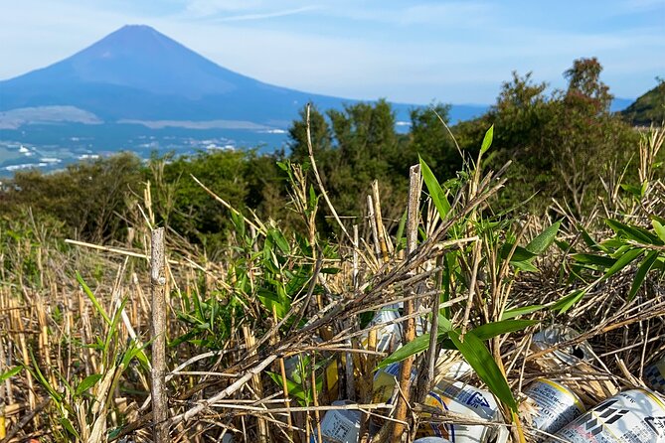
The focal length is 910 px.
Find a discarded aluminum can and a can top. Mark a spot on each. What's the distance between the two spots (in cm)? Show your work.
Discarded aluminum can: at (553, 405), depth: about 106.4 cm
Can top: at (564, 391), depth: about 108.1 cm
Gap in the image plane: about 2.1 cm
Depth gap = 108.1 - 106.4 = 1.7 cm
Distance = sqrt(gap in the image plane^2 + depth gap^2) = sqrt(2.1^2 + 1.7^2) = 2.7 cm
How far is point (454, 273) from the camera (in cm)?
94.3
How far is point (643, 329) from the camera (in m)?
1.223
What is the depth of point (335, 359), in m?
1.094
